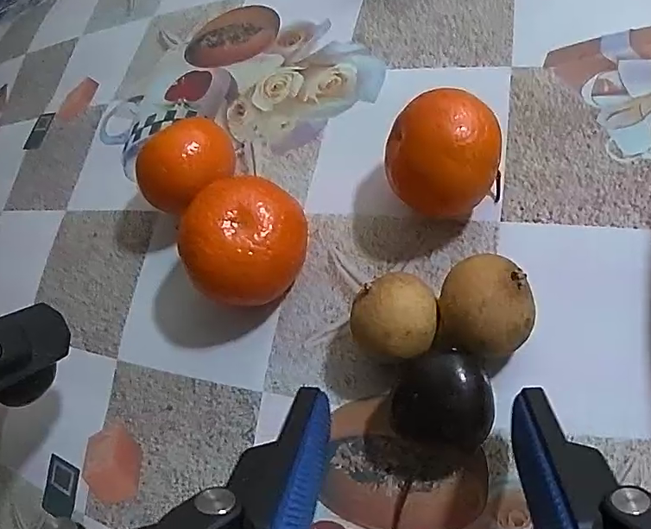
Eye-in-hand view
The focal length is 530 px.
Prompt: Need depth of the spot at pixel (229,244) from the camera. I need it in centimetres. Roughly is fine. Number only.
Response: 15

Prompt: Need depth of the spot at pixel (531,431) from the camera. I need it in centimetres. Roughly is fine. Number only.
Response: 10

Prompt: Need depth of the tablecloth at (609,268) from the camera. I need it in centimetres. Roughly is fine. Number only.
Response: 14

Prompt: Need depth of the spot at pixel (345,356) from the camera. I need it in centimetres. Roughly is fine. Number only.
Response: 16

Prompt: Need depth of the spot at pixel (53,64) from the camera. I need it in centimetres. Roughly is fine. Number only.
Response: 31

Prompt: Need depth of the spot at pixel (275,38) from the camera. I need it in centimetres. Roughly is fine. Number only.
Response: 23

